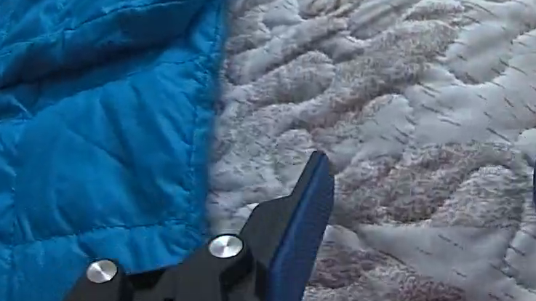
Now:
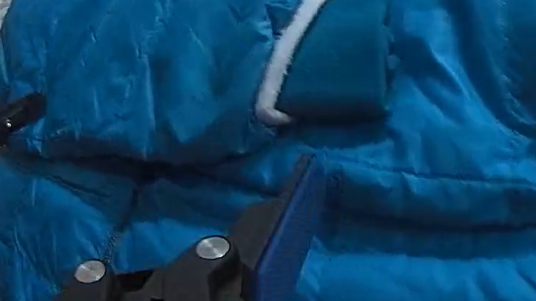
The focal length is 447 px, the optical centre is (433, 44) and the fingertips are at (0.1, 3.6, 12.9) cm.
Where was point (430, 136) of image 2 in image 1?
[83, 0]
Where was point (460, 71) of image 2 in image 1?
out of view
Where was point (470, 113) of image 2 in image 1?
out of view
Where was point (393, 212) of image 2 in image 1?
[59, 62]
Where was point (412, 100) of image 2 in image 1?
out of view
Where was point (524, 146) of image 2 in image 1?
out of view
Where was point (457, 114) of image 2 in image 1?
out of view
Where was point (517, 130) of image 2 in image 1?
out of view
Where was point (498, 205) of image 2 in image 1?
[113, 30]
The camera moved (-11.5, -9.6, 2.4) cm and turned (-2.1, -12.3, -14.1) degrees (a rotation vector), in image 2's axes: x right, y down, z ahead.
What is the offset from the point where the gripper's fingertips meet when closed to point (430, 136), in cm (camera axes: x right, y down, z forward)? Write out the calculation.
In image 1: (83, 0)
Lens distortion: too large to triangulate
Depth ≈ 16.7 cm
Right of the camera = (x − centre x) × depth / focal length = (430 − 433) × 16.7 / 447 = -0.1 cm
Down from the camera = (y − centre y) × depth / focal length = (136 − 44) × 16.7 / 447 = 3.4 cm
From the fingertips = (right, down, depth) − fingertips = (-0.1, 3.4, 16.7) − (0.1, 3.6, 12.9) = (-0.2, -0.2, 3.8) cm
If I closed now, would that point be between the fingertips? no
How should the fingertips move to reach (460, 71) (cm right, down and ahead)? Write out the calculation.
In image 1: out of view, so can't triangulate
Depth ≈ 18.0 cm
Right of the camera = (x − centre x) × depth / focal length = (460 − 433) × 18.0 / 447 = 1.1 cm
Down from the camera = (y − centre y) × depth / focal length = (71 − 44) × 18.0 / 447 = 1.1 cm
From the fingertips = (right, down, depth) − fingertips = (1.1, 1.1, 18.0) − (0.1, 3.6, 12.9) = (1.0, -2.5, 5.1) cm
If I closed now, would that point be between the fingertips? no
